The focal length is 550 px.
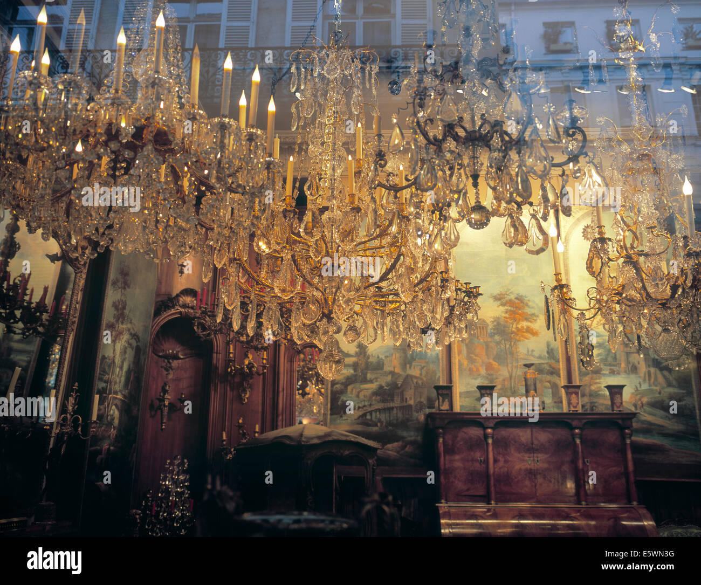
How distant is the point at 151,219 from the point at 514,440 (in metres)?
3.82

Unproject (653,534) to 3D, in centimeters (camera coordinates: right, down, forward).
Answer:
(262, 209, 478)

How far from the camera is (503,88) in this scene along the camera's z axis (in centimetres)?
283

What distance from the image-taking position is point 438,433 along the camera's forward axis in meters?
5.19

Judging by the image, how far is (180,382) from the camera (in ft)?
17.9

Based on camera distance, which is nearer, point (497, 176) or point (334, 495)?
point (497, 176)

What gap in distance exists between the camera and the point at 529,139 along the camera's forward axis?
2.59 meters

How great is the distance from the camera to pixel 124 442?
4688 mm

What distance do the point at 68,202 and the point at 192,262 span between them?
2538 millimetres

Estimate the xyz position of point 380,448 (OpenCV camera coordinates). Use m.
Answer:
(0.29, 1.49, 5.25)

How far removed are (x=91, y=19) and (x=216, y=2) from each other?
1.14 metres

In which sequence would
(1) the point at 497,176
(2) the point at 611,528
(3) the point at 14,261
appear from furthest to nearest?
1. (2) the point at 611,528
2. (3) the point at 14,261
3. (1) the point at 497,176

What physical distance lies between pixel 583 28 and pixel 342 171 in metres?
3.20

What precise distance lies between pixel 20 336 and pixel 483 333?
160 inches

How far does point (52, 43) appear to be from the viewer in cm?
470

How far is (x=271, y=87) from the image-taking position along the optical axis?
17.2ft

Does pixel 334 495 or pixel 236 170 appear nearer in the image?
pixel 236 170

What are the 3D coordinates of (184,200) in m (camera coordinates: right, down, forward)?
(-0.93, -0.51, 3.08)

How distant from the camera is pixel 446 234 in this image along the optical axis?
3.13 meters

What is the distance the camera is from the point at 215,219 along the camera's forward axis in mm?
3096

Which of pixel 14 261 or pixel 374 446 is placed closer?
pixel 14 261

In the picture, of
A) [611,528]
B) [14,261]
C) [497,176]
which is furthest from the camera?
[611,528]

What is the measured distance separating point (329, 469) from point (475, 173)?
332 centimetres
